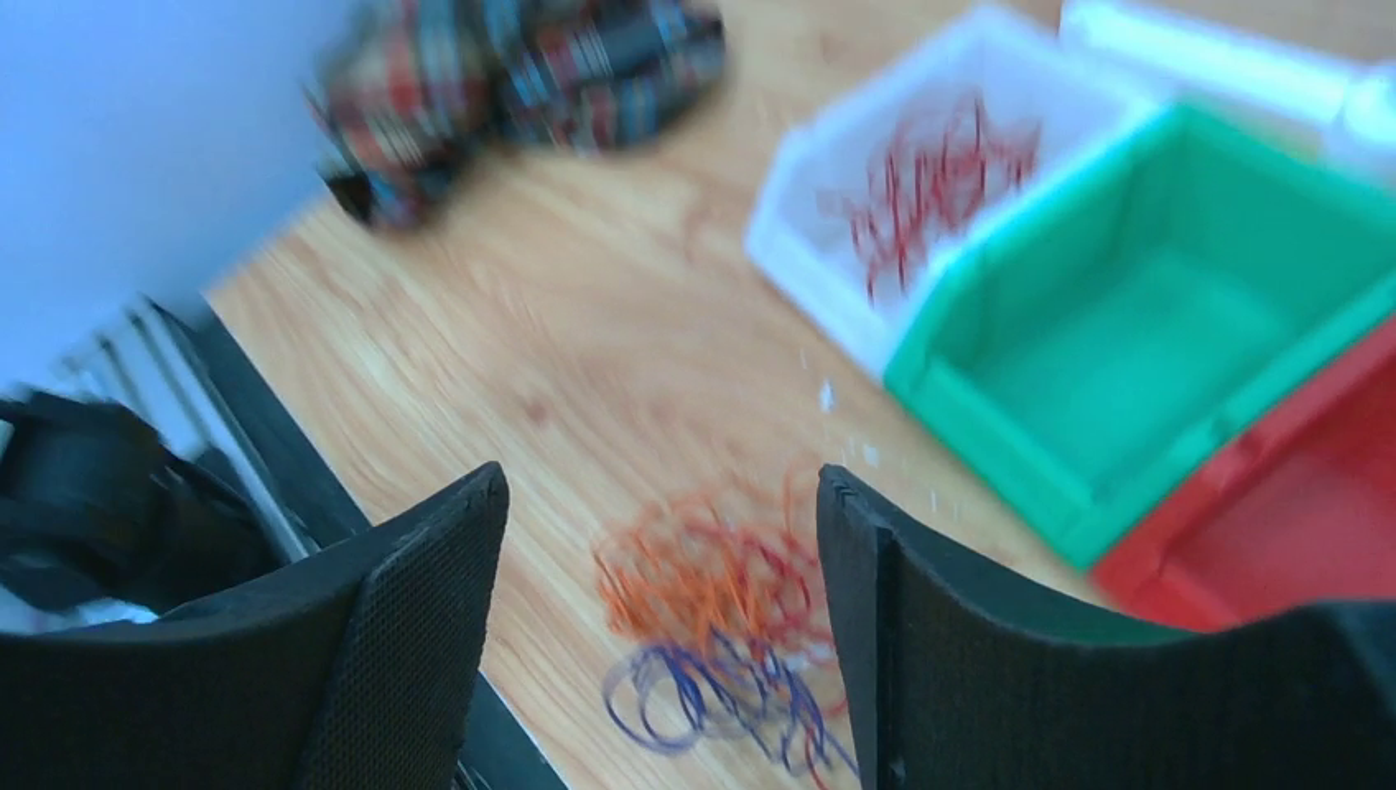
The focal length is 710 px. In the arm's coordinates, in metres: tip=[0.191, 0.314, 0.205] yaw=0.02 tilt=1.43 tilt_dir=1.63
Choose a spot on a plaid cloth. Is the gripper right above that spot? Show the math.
Plaid cloth: at (458, 73)
Going straight down, the gripper lands at: (795, 666)
Gap right in the image ≈ -0.195 m
Gap up in the image ≈ 0.383 m
Image right, in the arm's axes = (cos(yaw), sin(yaw)) = (cos(0.02), sin(0.02)) = (1.000, 0.020)
Image up, in the arm's axes = (-sin(yaw), cos(yaw)) = (-0.020, 1.000)
Move = gap right × image right + gap up × image up = -0.195 × (1.000, 0.020) + 0.383 × (-0.020, 1.000) = (-0.203, 0.379) m
Target = tip + move = (0.191, 0.314) + (-0.203, 0.379) = (-0.012, 0.693) m
Distance to move = √((-0.203)² + 0.379²) = 0.430 m
Lined up (within 0.02 m)? 0.430 ≥ 0.02, so no
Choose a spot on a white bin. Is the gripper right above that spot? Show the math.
White bin: at (1064, 106)
Going straight down, the gripper lands at: (795, 666)
Gap right in the image ≈ 0.167 m
Gap up in the image ≈ 0.257 m
Image right, in the arm's axes = (cos(yaw), sin(yaw)) = (cos(0.02), sin(0.02)) = (1.000, 0.020)
Image up, in the arm's axes = (-sin(yaw), cos(yaw)) = (-0.020, 1.000)
Move = gap right × image right + gap up × image up = 0.167 × (1.000, 0.020) + 0.257 × (-0.020, 1.000) = (0.162, 0.260) m
Target = tip + move = (0.191, 0.314) + (0.162, 0.260) = (0.353, 0.574) m
Distance to move = √(0.162² + 0.260²) = 0.306 m
Lined up (within 0.02 m)? 0.306 ≥ 0.02, so no
